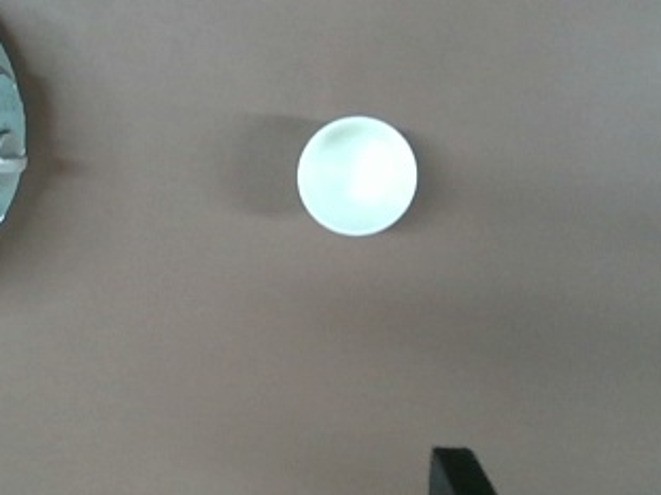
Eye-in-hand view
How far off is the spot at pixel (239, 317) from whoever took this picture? 25.2 inches
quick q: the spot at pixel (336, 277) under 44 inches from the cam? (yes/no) yes
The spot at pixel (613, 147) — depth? 24.8 inches
